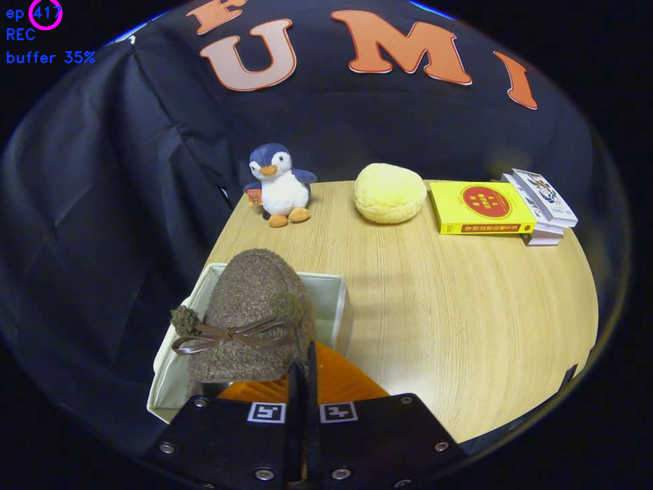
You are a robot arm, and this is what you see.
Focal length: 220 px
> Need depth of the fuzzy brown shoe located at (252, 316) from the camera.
approx. 125 millimetres
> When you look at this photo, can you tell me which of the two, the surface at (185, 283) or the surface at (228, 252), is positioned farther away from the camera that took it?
the surface at (185, 283)
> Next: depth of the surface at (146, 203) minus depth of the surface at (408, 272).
approx. 226 millimetres
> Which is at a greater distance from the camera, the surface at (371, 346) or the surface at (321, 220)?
the surface at (321, 220)
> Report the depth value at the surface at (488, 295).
approx. 349 millimetres
